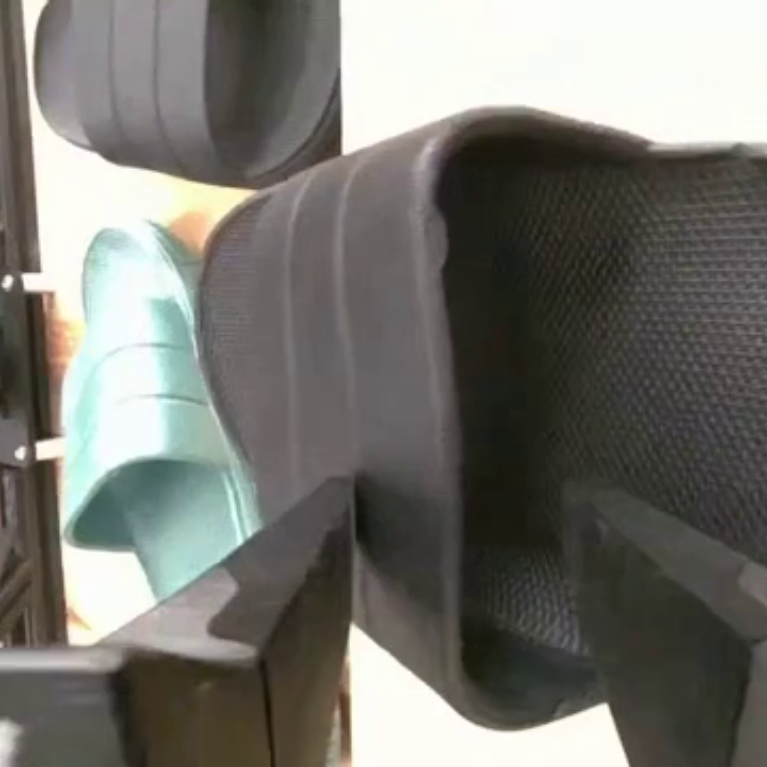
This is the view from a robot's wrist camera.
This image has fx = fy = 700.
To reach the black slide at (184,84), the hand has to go left.
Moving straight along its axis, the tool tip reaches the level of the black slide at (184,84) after 16.0 cm.
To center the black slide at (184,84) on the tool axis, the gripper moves 8.5 cm to the left and 6.9 cm up.
